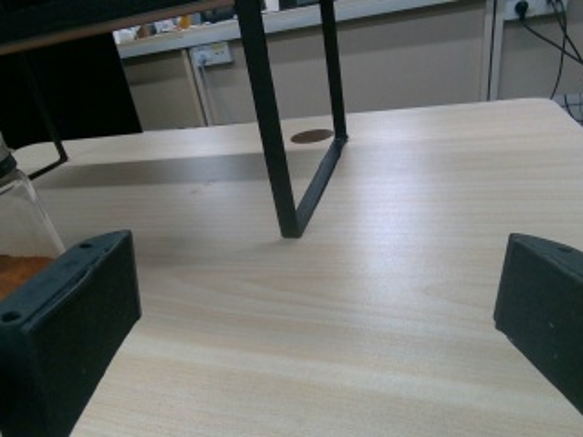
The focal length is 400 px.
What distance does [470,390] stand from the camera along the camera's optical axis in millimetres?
174

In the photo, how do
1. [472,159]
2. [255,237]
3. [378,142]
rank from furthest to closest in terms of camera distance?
[378,142], [472,159], [255,237]

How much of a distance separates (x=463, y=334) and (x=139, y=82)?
1824 millimetres

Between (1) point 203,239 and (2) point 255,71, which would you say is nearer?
(2) point 255,71

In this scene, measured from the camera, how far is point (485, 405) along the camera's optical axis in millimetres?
167

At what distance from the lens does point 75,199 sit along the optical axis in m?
0.48

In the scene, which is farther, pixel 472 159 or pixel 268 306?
pixel 472 159

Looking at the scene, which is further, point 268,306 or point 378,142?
point 378,142

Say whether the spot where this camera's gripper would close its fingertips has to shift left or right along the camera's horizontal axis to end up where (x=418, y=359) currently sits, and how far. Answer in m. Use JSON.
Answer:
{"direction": "right", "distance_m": 0.056}

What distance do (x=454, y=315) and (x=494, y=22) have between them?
4.354ft

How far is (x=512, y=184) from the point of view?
0.34 metres

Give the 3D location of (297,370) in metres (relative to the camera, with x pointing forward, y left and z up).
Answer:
(0.197, -0.003, -0.076)

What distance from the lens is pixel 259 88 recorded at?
0.26 metres

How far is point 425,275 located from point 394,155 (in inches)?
8.75

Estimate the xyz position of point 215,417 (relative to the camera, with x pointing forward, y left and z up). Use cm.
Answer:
(17.9, 3.5, -9.1)

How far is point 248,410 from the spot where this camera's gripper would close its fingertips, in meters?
0.11

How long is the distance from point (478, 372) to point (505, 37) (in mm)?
1371

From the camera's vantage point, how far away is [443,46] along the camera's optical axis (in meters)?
1.32

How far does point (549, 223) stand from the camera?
0.28 m

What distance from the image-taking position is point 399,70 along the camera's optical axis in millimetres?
1400

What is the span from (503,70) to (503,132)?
1.03m

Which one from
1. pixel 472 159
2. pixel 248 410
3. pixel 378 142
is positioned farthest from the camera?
pixel 378 142

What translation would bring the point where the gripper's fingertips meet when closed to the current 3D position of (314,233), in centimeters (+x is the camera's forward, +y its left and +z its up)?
(20.4, -1.3, -0.6)

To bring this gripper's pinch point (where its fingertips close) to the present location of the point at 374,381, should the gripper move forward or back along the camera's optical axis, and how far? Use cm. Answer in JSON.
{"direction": "forward", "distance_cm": 7.2}

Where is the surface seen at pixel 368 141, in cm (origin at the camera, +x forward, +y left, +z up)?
(50.3, -9.7, 9.7)

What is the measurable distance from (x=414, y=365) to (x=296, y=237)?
0.480ft

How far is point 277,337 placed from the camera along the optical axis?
0.22 meters
